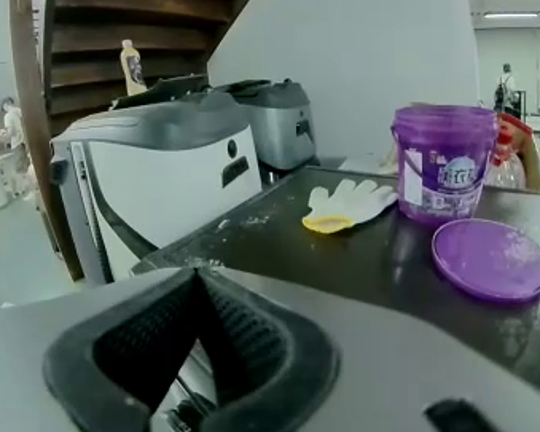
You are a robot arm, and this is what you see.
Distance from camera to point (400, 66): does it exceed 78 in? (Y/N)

N

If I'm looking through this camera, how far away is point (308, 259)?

From the viewpoint of this photo, point (308, 259) is 13.4 in away.

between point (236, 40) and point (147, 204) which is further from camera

In terms of distance to the camera, between point (236, 40) and point (147, 204) the larger belongs to point (236, 40).

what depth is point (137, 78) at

Looking through the camera, point (137, 78) is about 23.7 in away.

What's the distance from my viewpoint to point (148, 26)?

Point (148, 26) has a depth from the camera of 41.3 in.

